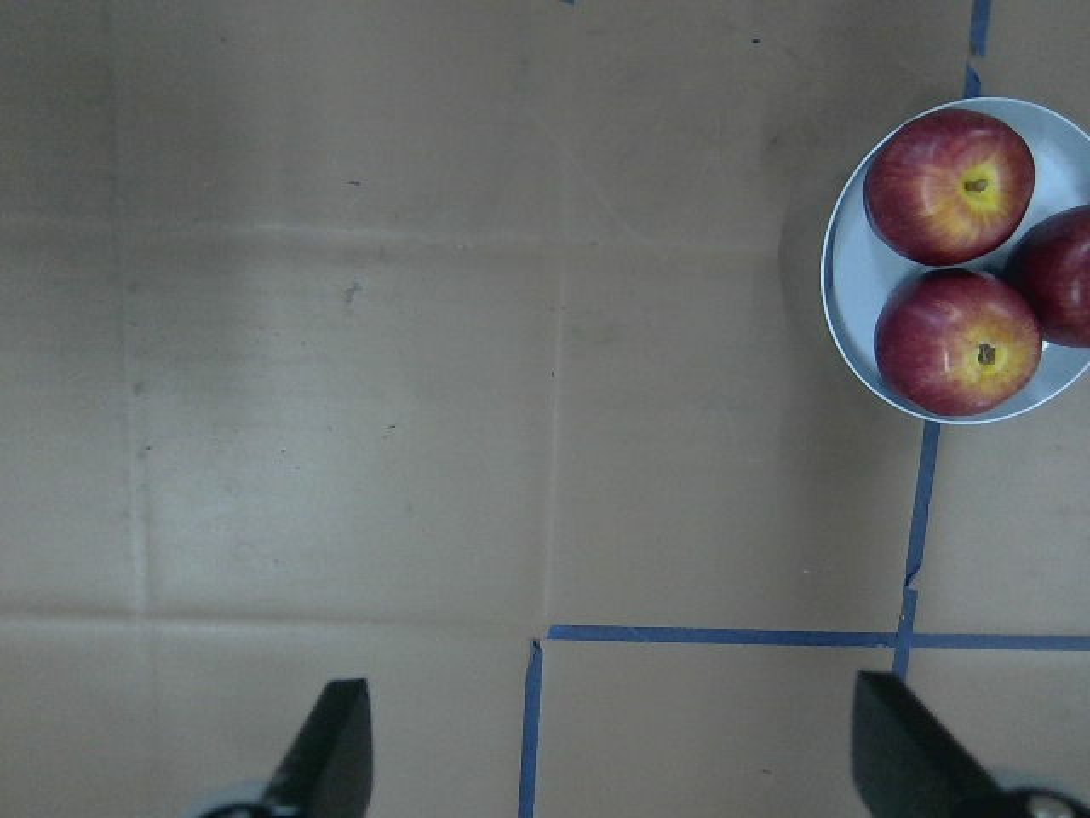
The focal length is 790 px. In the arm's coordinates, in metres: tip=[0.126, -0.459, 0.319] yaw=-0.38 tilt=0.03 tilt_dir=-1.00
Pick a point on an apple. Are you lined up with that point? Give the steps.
Apple: at (947, 188)
Going straight down, the gripper lands at: (557, 448)
Gap right in the picture ≈ 0.192 m
Gap up in the picture ≈ 0.138 m
Picture right, in the arm's axes = (cos(yaw), sin(yaw)) = (cos(-0.38), sin(-0.38)) = (0.929, -0.371)
Picture up, in the arm's axes = (-sin(yaw), cos(yaw)) = (0.371, 0.929)
Move = gap right * picture right + gap up * picture up = 0.192 * (0.929, -0.371) + 0.138 * (0.371, 0.929) = (0.230, 0.057) m
New position = tip + move = (0.126, -0.459) + (0.230, 0.057) = (0.356, -0.402) m
Distance to move = sqrt(0.230^2 + 0.057^2) = 0.237 m
Lined up (within 0.02 m)? 0.237 >= 0.02, so no
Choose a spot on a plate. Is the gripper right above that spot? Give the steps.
Plate: at (860, 268)
Going straight down, the gripper lands at: (557, 448)
Gap right in the picture ≈ 0.177 m
Gap up in the picture ≈ 0.104 m
Picture right, in the arm's axes = (cos(yaw), sin(yaw)) = (cos(-0.38), sin(-0.38)) = (0.929, -0.371)
Picture up, in the arm's axes = (-sin(yaw), cos(yaw)) = (0.371, 0.929)
Move = gap right * picture right + gap up * picture up = 0.177 * (0.929, -0.371) + 0.104 * (0.371, 0.929) = (0.203, 0.031) m
New position = tip + move = (0.126, -0.459) + (0.203, 0.031) = (0.329, -0.428) m
Distance to move = sqrt(0.203^2 + 0.031^2) = 0.205 m
Lined up (within 0.02 m)? 0.205 >= 0.02, so no
